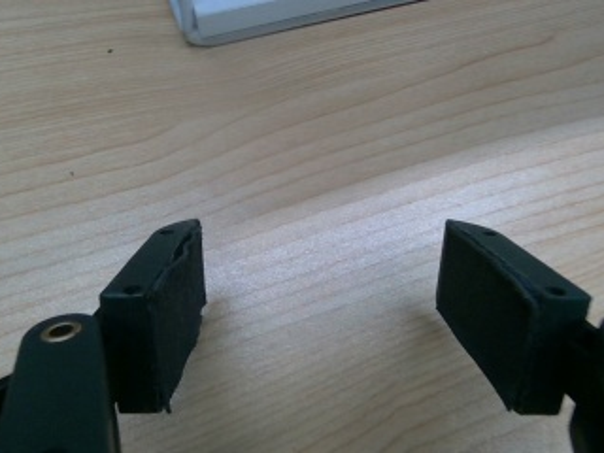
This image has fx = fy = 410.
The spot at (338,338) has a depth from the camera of 11 cm.
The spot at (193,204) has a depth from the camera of 12 cm.
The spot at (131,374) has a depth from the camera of 7 cm.
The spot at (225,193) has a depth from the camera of 13 cm.
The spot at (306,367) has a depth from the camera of 10 cm.
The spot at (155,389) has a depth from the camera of 7 cm.
